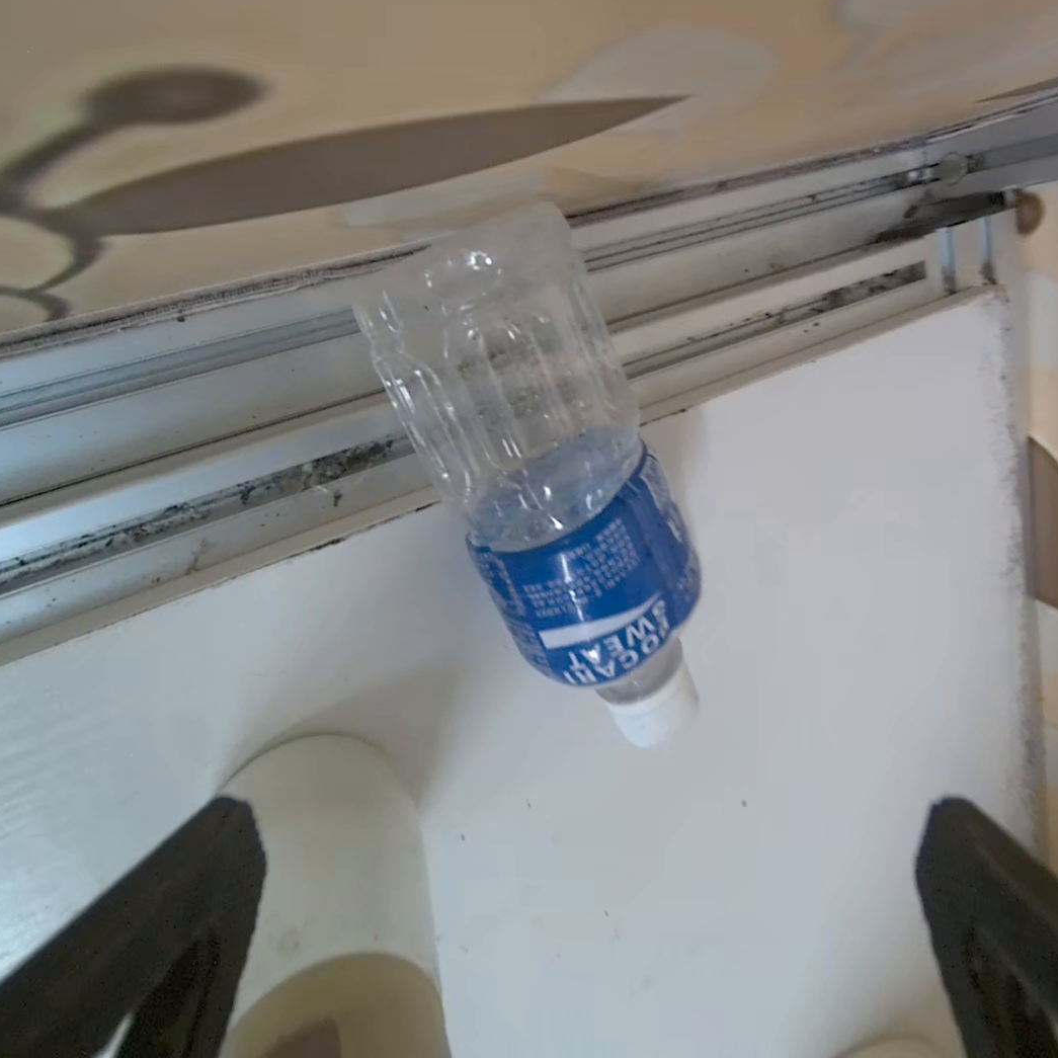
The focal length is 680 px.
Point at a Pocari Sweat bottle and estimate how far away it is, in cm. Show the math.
Position in the image: (590, 579)
Edges: (468, 523), (648, 452)
Size in the image = √((648 - 468)² + (523 - 452)²) = 193 px
True size ≈ 5.4 cm
Depth = focal length × true size / size in the image = 680 × 5.4 / 193 = 19.0 cm
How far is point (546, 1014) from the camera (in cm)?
27.4
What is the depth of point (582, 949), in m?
0.277
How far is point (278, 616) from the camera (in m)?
0.204
